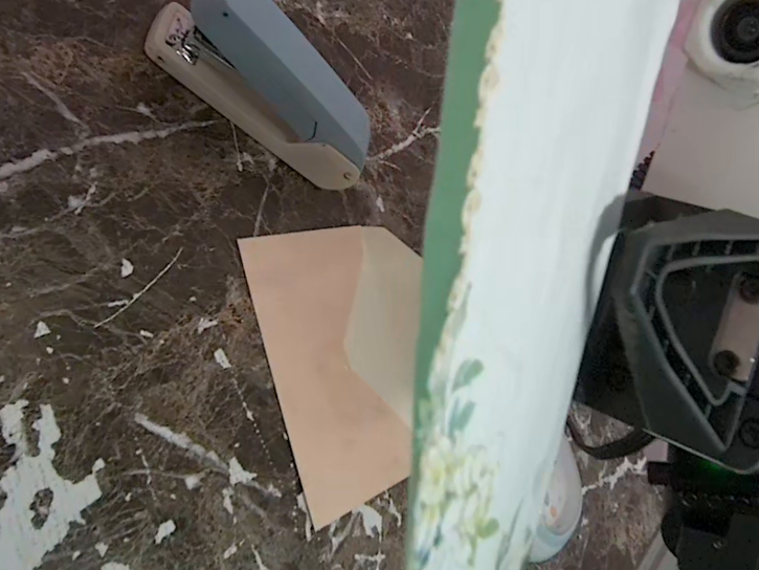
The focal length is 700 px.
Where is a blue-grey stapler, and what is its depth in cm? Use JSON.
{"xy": [231, 48], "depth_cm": 40.0}
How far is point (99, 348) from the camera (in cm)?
33.4
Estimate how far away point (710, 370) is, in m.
0.200
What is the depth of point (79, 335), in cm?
32.8
